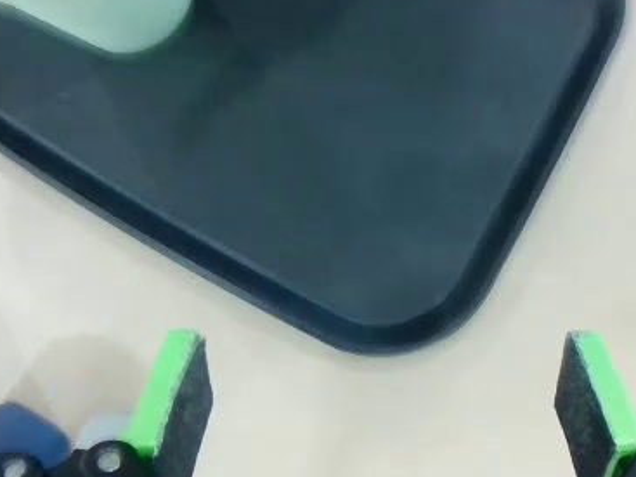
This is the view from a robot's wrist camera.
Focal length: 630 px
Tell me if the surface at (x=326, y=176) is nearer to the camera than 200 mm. No.
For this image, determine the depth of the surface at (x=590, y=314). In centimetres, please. 31.6 cm.
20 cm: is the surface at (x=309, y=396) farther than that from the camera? Yes.
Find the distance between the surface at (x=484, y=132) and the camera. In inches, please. 12.1 in.
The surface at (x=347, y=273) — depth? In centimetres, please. 31.1 cm.
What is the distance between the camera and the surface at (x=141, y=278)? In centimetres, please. 31.6 cm.
